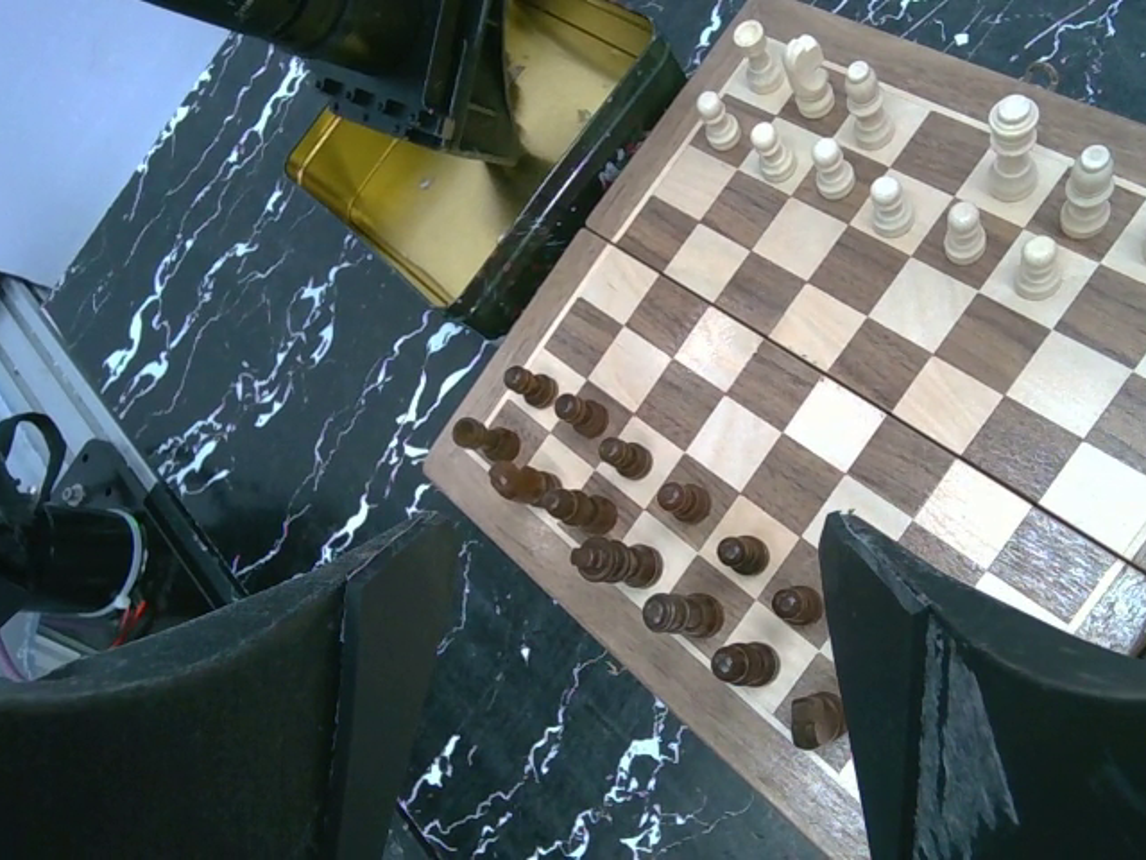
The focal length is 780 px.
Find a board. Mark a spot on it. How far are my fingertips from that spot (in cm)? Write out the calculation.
Where the fingertips would meet: at (631, 530), depth ≈ 14.9 cm
Board: at (826, 371), depth ≈ 31.2 cm
Forward = object depth - fingertip depth = 31.2 - 14.9 = 16.3 cm
Right of the fingertips ≈ 6.9 cm
Down from the fingertips ≈ -4.4 cm
Total distance = √(forward² + right² + down²) = √(16.3² + 6.9² + (-4.4)²) = 18.2 cm
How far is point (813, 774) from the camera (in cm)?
27.9
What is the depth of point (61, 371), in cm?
56.5
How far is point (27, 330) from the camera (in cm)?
59.6
